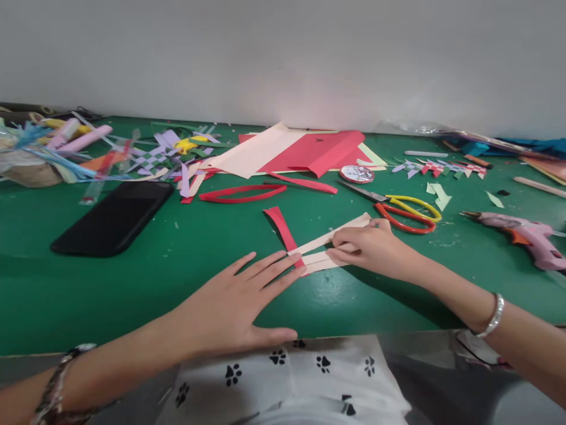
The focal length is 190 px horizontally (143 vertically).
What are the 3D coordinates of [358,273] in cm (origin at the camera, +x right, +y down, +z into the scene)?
(9.8, 10.4, 23.4)

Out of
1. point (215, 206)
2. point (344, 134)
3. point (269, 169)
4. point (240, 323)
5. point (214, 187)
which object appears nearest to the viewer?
point (240, 323)

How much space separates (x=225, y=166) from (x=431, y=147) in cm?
56.2

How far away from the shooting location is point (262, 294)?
20.3 centimetres

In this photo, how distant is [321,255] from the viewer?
9.92 inches

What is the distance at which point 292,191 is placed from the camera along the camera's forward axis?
34.0cm

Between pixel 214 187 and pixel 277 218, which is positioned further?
pixel 214 187

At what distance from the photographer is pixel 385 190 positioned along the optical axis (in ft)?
1.171

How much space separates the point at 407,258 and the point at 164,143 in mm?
503

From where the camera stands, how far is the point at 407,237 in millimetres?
276

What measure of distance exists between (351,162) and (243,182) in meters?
0.246

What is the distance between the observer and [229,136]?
18.84 inches

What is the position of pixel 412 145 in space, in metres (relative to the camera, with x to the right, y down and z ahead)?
(0.372, -0.254, 0.501)

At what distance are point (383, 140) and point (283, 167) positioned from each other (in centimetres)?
35.0

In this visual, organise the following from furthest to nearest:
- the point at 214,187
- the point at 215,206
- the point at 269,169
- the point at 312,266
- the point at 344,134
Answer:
the point at 344,134 → the point at 269,169 → the point at 214,187 → the point at 215,206 → the point at 312,266

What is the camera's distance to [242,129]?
0.512 m

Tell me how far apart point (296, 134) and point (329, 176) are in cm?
22.2

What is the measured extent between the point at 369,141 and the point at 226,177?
0.418m

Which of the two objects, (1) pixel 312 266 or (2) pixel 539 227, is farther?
(2) pixel 539 227

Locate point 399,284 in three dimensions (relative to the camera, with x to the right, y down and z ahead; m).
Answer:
(0.143, 0.117, 0.219)

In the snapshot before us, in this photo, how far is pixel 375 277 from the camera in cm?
22.9

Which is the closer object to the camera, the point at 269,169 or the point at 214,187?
the point at 214,187

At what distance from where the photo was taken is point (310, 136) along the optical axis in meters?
0.503
